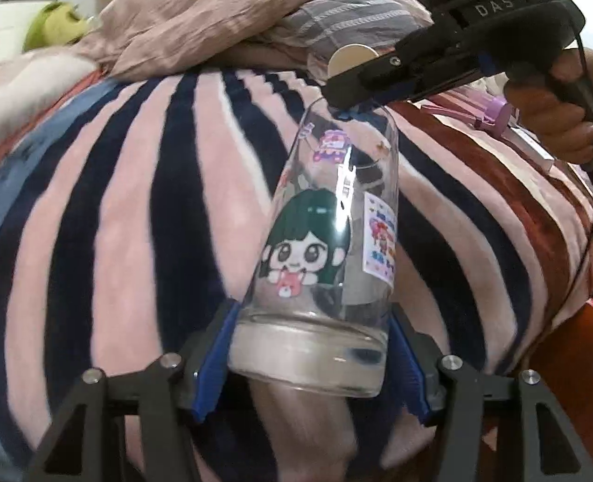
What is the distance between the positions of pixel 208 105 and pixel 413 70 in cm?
25.7

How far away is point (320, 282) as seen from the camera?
0.293 feet

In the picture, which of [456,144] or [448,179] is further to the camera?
[456,144]

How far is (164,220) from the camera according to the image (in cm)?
14.8

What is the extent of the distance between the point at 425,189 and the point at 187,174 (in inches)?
7.01

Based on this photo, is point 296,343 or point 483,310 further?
point 483,310

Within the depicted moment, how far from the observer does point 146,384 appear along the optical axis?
0.064m

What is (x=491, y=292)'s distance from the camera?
15.3 cm

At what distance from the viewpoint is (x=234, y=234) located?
0.151m

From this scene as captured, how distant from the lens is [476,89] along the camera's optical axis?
2.109 ft

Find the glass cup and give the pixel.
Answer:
[327,237]

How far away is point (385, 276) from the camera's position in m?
0.098

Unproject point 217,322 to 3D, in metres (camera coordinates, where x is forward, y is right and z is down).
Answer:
(0.094, -0.028, 0.028)

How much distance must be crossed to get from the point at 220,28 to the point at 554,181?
2.055ft

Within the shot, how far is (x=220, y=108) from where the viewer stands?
288mm

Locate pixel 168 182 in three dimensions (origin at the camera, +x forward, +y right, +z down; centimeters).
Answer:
(17.2, -8.5, -3.7)

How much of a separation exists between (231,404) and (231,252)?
73mm
